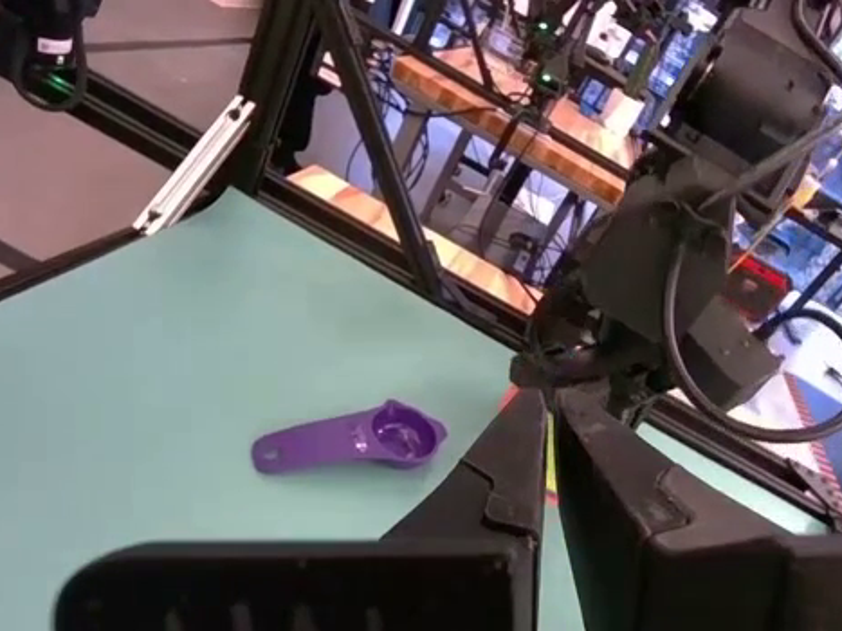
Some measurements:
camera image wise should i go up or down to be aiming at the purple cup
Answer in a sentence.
In the wrist camera frame, the gripper points at the purple cup by going down.
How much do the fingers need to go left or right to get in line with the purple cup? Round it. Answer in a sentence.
Seen from the wrist camera, the purple cup is offset from the fingertips by 0.11 metres left.
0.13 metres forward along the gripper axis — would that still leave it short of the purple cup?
Yes
